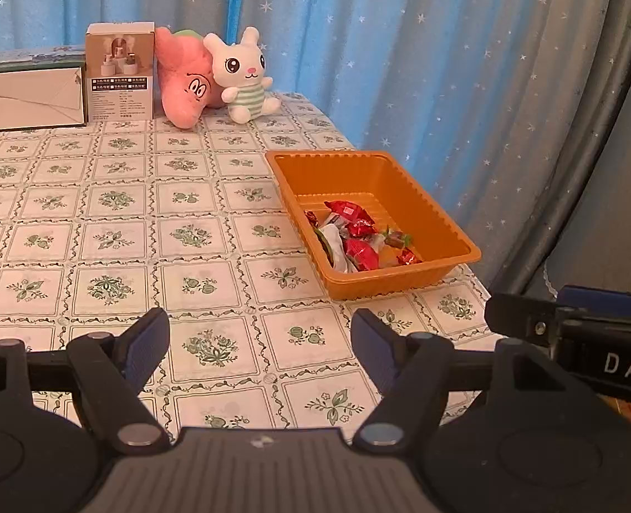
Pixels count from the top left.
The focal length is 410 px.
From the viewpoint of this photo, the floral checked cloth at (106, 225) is 19 in away.
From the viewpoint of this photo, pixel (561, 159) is 46 in away.
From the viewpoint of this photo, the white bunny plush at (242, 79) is 29 in away.
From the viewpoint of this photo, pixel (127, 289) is 17 in away.
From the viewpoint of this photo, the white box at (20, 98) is 23 in away.
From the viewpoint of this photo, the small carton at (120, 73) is 26 in away.
